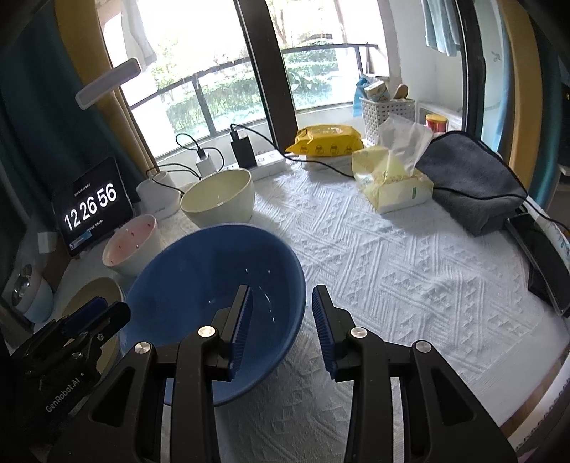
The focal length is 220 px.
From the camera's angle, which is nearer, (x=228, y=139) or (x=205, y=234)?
(x=205, y=234)

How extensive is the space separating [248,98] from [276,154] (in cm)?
161.1

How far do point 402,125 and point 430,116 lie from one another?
0.776ft

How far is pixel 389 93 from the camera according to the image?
345 millimetres

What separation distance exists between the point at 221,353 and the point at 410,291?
198 millimetres

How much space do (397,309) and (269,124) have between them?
56.3 cm

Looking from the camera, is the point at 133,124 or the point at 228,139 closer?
the point at 133,124

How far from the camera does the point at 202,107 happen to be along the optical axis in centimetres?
162.4

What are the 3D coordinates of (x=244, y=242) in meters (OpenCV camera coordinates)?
(-0.035, 0.009, 0.204)

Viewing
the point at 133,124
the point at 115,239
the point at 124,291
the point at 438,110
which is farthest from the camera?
the point at 438,110

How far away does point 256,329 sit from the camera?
0.652 feet

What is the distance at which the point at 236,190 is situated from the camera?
363 millimetres

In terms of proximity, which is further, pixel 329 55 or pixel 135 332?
pixel 329 55

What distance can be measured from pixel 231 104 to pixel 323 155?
170.1cm

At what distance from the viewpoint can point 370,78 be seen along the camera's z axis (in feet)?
1.209

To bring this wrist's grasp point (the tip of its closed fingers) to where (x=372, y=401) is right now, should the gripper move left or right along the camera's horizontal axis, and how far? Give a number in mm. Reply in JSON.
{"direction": "right", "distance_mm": 24}

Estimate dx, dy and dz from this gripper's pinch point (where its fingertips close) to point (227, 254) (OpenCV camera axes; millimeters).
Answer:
(-56, -15, 86)

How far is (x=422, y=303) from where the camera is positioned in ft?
0.587

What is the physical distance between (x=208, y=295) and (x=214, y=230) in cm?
7.2

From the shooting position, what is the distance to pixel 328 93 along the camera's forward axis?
5.878 feet

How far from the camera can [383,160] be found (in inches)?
11.35

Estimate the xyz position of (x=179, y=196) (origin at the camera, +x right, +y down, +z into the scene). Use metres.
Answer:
(-0.237, -0.084, 0.464)

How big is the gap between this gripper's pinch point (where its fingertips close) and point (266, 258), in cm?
6.9

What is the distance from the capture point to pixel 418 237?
23.9 cm

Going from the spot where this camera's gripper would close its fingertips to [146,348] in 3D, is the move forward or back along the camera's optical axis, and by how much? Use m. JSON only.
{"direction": "back", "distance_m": 0.067}

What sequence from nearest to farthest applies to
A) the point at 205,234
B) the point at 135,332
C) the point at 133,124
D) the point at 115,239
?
the point at 135,332 → the point at 205,234 → the point at 115,239 → the point at 133,124

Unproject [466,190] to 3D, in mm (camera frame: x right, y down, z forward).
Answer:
(281, -65, 242)
